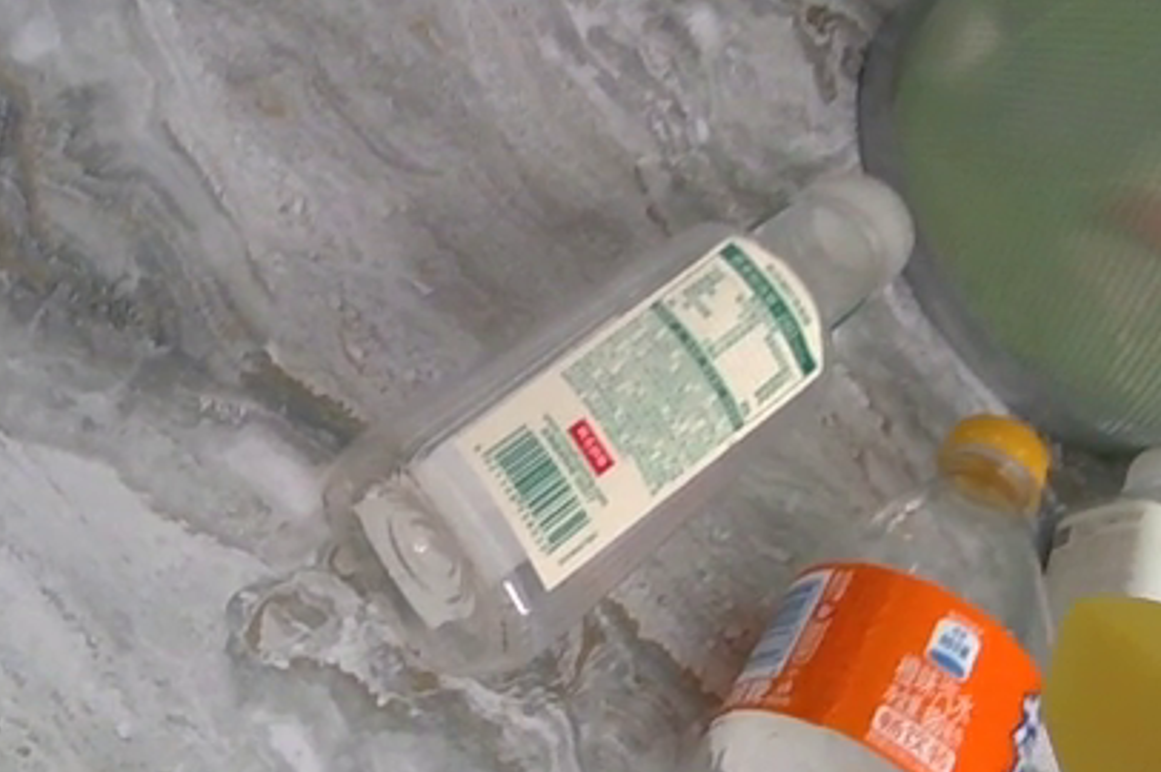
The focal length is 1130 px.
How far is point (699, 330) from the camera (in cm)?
28.0
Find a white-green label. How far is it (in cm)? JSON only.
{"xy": [682, 373], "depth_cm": 27.1}
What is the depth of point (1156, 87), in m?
0.329
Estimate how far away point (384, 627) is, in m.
0.283
